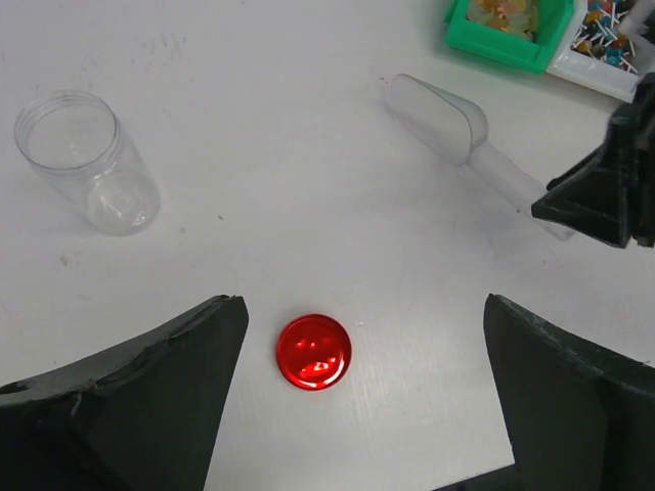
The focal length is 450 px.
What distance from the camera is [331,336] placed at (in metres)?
0.39

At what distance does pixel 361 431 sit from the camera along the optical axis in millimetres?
375

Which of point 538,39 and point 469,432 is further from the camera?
point 538,39

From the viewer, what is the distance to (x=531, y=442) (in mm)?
101

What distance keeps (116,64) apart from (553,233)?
1.568 ft

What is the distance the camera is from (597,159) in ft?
0.92

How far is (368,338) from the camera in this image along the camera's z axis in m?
0.40

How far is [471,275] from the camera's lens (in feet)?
1.40

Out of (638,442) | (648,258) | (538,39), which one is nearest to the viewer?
(638,442)

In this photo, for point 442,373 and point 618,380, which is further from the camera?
point 442,373

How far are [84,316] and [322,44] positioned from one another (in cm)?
35.9

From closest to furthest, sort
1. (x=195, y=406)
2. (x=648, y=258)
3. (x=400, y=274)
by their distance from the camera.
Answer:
1. (x=195, y=406)
2. (x=400, y=274)
3. (x=648, y=258)

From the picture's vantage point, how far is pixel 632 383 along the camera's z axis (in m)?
0.07

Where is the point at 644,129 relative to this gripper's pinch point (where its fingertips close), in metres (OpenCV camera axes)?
(0.172, -0.087, 0.092)

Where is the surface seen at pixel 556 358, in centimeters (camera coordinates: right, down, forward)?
(4.7, 2.3, 8.8)

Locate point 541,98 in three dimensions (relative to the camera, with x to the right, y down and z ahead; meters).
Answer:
(0.254, -0.174, 0.506)

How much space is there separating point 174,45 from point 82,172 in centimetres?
23.5

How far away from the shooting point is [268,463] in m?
0.36

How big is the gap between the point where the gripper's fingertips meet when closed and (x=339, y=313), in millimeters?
258

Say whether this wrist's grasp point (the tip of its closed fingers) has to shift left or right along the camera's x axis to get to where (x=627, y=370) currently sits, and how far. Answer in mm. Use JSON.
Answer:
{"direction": "right", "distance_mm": 45}

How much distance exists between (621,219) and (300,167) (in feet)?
0.93

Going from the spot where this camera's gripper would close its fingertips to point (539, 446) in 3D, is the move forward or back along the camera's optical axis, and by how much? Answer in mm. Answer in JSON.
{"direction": "back", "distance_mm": 52}

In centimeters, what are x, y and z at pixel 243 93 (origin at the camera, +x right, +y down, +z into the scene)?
(-8.5, -15.5, 46.3)

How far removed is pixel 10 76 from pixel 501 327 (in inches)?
19.95

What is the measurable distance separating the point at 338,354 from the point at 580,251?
28.2cm

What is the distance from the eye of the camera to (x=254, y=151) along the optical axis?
0.44 meters

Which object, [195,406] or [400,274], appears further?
[400,274]
